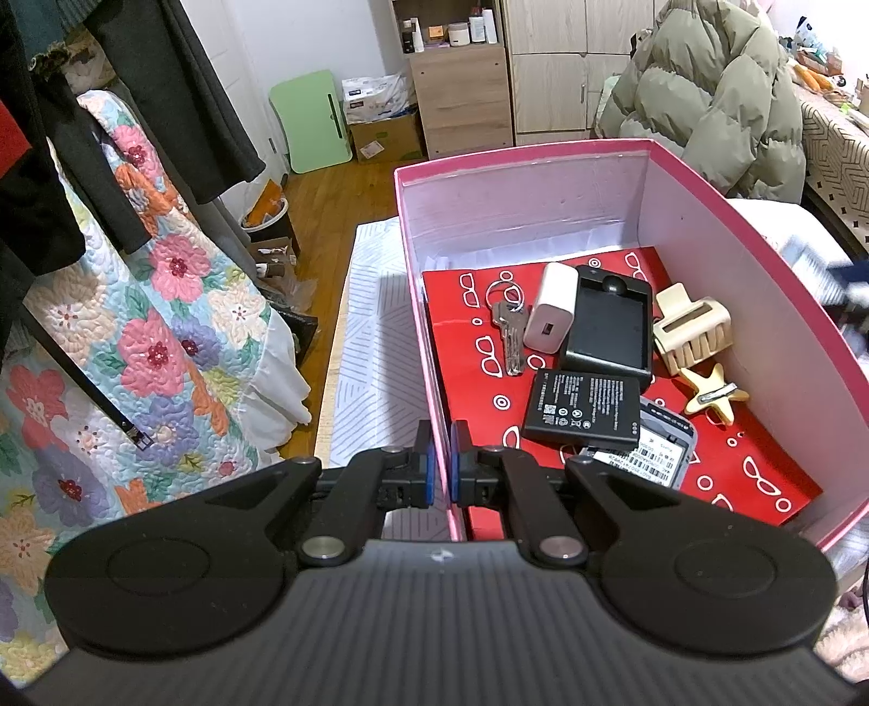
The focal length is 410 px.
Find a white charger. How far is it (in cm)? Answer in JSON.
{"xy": [551, 315], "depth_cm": 22.4}
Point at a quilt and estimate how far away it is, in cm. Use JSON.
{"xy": [152, 326], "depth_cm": 57.1}
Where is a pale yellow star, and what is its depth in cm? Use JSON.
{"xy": [709, 393], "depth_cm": 20.4}
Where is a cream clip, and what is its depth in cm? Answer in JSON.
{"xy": [693, 331], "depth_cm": 21.4}
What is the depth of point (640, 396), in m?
0.213
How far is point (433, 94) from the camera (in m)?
1.677
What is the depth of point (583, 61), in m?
1.509
